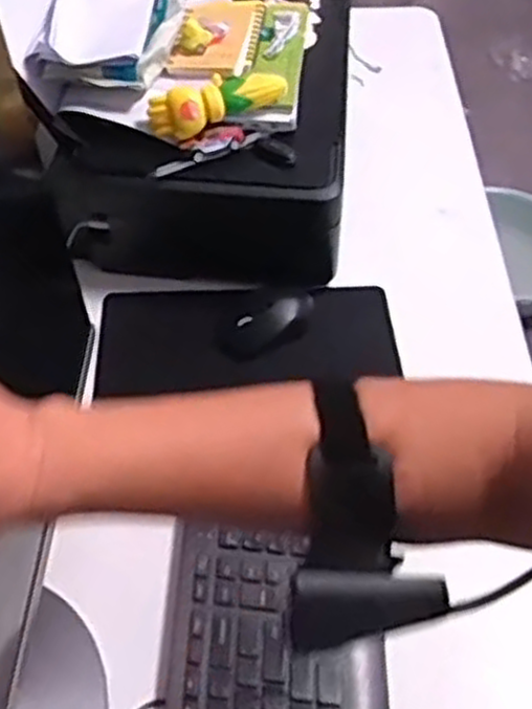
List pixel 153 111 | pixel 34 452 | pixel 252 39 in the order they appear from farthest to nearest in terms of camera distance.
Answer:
pixel 252 39, pixel 153 111, pixel 34 452

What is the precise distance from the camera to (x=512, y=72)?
2364 mm

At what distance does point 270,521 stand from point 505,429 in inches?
4.17

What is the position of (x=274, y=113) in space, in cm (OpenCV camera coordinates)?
(1.0, -23.8, 78.1)

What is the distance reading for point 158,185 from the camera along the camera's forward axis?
76.8cm

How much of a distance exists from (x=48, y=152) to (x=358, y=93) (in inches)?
18.81

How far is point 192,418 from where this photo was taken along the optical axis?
377mm

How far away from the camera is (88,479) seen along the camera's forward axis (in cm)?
35.8

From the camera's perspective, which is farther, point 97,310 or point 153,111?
point 97,310

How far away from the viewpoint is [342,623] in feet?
1.269

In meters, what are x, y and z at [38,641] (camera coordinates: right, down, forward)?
(-0.169, 0.201, 0.643)

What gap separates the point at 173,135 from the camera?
0.761 m

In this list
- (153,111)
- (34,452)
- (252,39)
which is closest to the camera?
(34,452)

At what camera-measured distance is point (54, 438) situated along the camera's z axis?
362 millimetres

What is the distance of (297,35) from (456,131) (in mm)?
319

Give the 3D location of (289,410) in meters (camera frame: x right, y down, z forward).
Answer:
(0.009, 0.022, 0.384)

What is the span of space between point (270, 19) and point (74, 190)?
0.303 m

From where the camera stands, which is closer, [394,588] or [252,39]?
[394,588]

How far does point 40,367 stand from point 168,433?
0.522 meters

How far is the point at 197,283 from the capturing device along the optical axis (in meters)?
0.882

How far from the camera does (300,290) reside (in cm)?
86.5

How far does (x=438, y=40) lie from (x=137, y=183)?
618 millimetres

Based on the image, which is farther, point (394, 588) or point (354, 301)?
point (354, 301)
